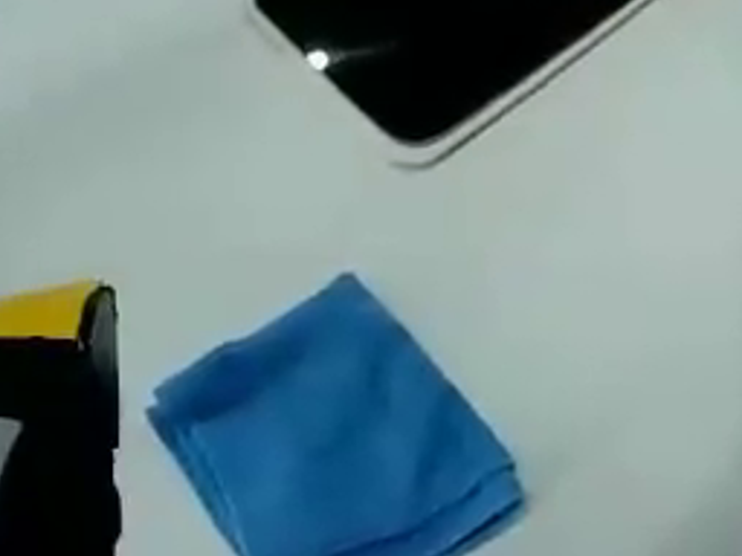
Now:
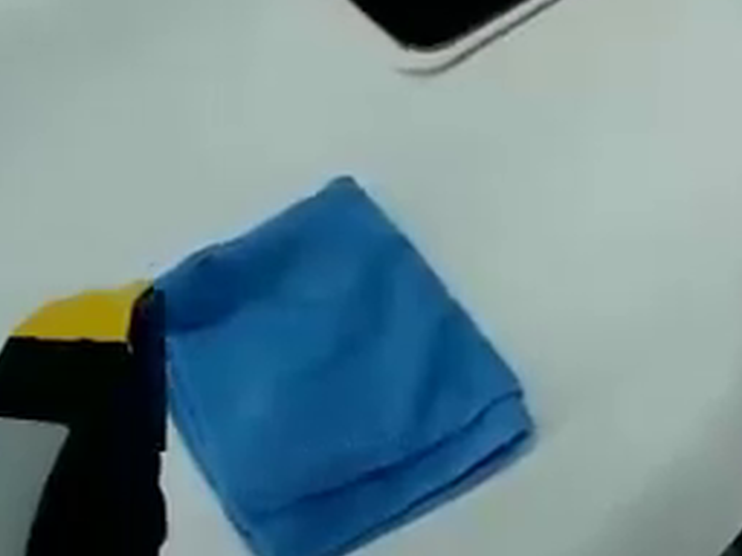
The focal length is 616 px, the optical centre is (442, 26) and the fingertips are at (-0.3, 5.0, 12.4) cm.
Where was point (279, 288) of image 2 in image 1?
[290, 378]
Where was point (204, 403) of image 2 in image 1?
[226, 481]
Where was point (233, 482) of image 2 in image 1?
[257, 551]
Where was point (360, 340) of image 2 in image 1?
[365, 422]
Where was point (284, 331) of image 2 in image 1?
[296, 416]
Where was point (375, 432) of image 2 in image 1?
[381, 504]
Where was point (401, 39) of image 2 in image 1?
[394, 132]
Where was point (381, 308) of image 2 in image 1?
[382, 392]
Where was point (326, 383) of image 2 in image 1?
[335, 461]
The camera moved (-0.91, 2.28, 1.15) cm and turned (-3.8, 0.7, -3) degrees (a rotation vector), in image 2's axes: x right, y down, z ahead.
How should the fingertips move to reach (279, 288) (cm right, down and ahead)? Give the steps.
Same point in image 1: (290, 378)
Lens distortion: too large to triangulate
Estimated depth ≈ 17.5 cm
Right of the camera ≈ -5.1 cm
Down from the camera ≈ 8.2 cm
Offset = (right, down, depth) - fingertips = (-5.1, 8.2, 17.5) - (-0.3, 5.0, 12.4) = (-4.8, 3.2, 5.1) cm
Is that point where the fingertips would close? no
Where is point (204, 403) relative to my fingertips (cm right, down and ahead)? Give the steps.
Same point in image 1: (226, 481)
Lens distortion: too large to triangulate
Estimated depth ≈ 15.0 cm
Right of the camera ≈ -7.2 cm
Down from the camera ≈ 11.4 cm
Offset = (right, down, depth) - fingertips = (-7.2, 11.4, 15.0) - (-0.3, 5.0, 12.4) = (-6.9, 6.4, 2.6) cm
Is that point where the fingertips would close? no
